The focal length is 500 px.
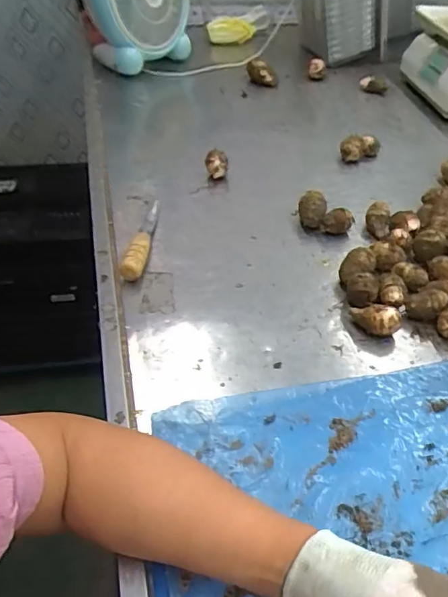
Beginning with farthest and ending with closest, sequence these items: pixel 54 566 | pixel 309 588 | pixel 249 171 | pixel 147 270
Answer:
1. pixel 54 566
2. pixel 249 171
3. pixel 147 270
4. pixel 309 588

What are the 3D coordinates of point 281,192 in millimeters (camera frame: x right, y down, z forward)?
(94, -159, 818)

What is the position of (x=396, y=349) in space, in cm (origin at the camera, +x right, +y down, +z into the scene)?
(19.7, 5.7, 54.8)

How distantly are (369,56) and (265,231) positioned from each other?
0.691 meters

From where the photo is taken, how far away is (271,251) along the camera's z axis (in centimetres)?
70.2

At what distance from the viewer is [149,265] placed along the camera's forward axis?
0.669 meters

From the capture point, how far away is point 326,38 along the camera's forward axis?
1.151m

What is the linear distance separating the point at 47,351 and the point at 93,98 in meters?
0.668

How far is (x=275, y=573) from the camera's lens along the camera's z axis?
29.2 cm

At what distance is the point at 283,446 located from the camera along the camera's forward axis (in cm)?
45.3

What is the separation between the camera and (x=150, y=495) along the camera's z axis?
322 mm

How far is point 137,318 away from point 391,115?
27.21 inches

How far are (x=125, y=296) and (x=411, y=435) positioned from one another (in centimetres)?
36.2

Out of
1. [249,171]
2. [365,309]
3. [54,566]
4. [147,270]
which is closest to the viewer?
[365,309]

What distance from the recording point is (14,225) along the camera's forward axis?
1.355 meters

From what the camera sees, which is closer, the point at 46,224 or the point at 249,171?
the point at 249,171

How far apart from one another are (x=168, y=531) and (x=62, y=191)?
51.36 inches

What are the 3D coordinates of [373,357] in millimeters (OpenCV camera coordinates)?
(168, 66, 540)

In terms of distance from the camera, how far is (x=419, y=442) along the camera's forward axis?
44.7 cm

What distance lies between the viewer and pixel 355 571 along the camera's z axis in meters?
0.264

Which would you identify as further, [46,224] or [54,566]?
[46,224]

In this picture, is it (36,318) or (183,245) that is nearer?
(183,245)

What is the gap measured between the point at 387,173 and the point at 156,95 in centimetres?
51.5
